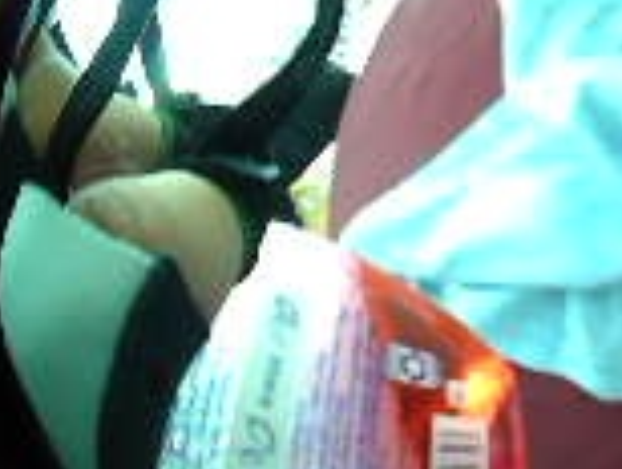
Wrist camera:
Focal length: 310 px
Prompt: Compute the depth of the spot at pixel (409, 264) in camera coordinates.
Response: 224 mm

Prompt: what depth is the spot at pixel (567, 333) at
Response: 125 mm

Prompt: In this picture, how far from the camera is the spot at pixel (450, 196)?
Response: 209 mm

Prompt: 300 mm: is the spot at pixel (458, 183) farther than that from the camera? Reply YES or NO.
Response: NO

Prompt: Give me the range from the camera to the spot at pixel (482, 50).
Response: 209 mm

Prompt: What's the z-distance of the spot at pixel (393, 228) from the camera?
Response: 255 mm

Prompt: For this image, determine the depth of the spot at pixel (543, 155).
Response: 133 mm

